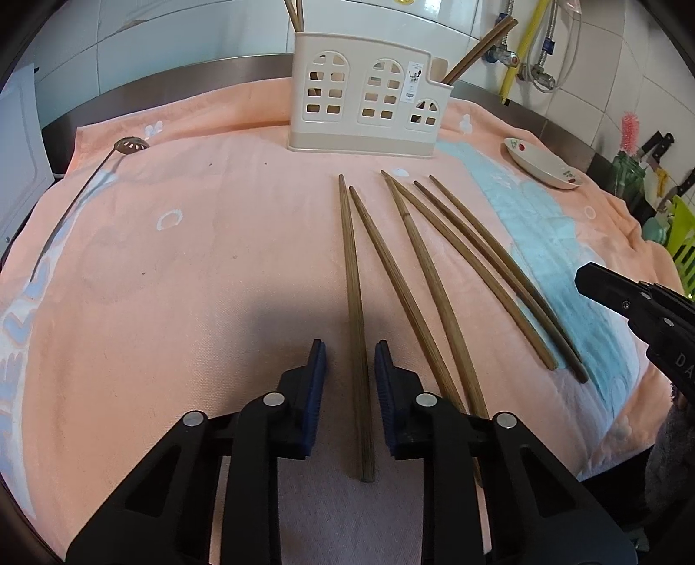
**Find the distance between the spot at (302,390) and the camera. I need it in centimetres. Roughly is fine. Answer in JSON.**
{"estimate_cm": 8}

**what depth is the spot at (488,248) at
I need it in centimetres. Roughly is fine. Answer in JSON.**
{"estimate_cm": 20}

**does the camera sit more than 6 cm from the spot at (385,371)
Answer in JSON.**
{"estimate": true}

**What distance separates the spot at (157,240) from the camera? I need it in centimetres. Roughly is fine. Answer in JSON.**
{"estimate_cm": 16}

